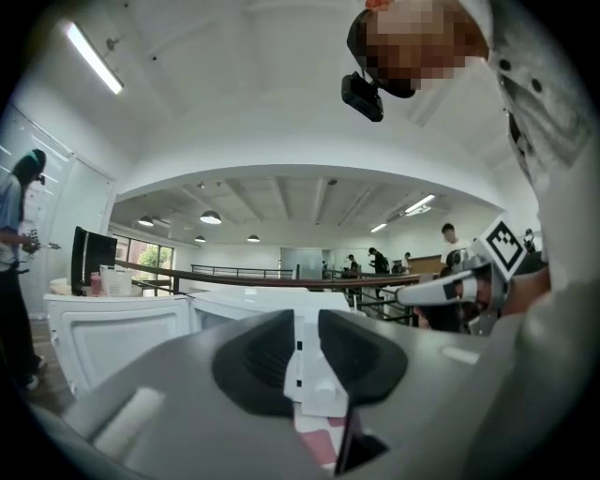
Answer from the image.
* **more distant of the long railing near (254, 274) / the spot at pixel (184, 157):** the long railing near (254, 274)
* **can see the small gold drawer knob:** 0
